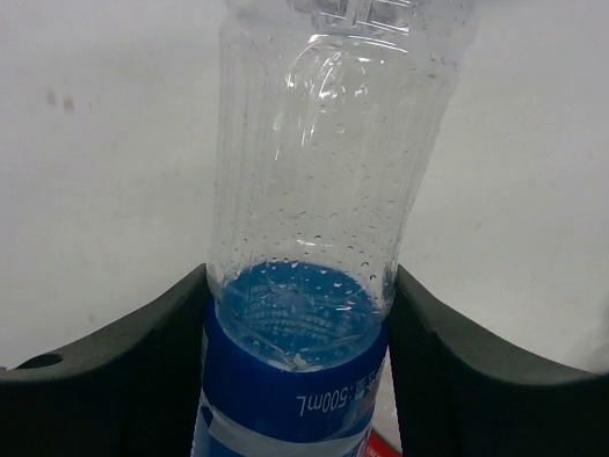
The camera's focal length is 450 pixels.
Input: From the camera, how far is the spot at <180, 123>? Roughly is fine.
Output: It's about 28 centimetres away.
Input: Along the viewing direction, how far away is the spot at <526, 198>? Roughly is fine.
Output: Around 30 centimetres.
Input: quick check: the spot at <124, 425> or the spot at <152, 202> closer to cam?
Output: The spot at <124, 425> is closer to the camera.
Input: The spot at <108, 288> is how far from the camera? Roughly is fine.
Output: Approximately 27 centimetres.
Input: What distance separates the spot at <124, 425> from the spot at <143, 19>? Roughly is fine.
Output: Roughly 26 centimetres in a straight line.
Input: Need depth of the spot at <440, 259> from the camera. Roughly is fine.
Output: That's 29 centimetres.
